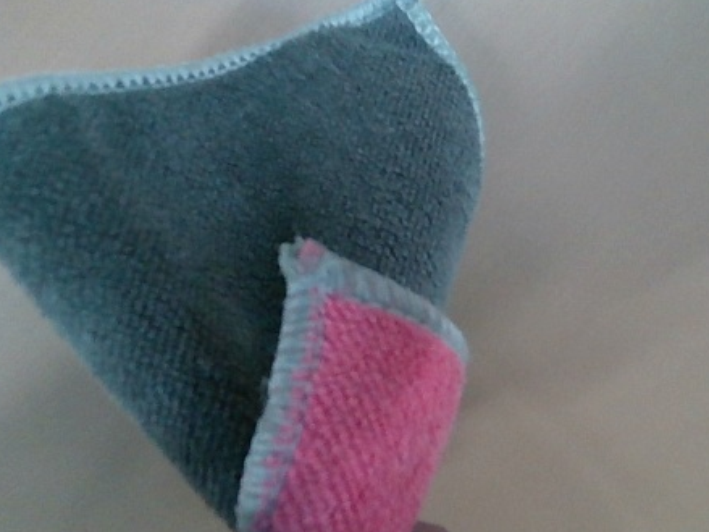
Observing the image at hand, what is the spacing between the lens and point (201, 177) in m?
0.139

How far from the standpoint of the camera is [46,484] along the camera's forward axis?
0.218 meters

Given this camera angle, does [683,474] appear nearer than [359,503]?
No

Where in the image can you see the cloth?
[265, 343]

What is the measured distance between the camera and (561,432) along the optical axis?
223 mm

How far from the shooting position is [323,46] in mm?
161

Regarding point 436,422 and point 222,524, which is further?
point 222,524

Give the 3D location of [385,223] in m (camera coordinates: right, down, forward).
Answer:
(0.007, -0.009, 0.136)

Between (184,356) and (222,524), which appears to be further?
(222,524)

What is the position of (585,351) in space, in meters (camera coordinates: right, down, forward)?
(0.081, 0.030, 0.213)

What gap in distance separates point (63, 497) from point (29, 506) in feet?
0.042

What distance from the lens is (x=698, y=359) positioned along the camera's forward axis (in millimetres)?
214

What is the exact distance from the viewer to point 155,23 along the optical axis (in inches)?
6.95

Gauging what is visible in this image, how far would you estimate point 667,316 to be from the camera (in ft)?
0.685

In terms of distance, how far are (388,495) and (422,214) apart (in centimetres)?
6.4

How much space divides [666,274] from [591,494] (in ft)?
0.295

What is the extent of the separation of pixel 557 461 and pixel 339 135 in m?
0.153

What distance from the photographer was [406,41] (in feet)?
0.532
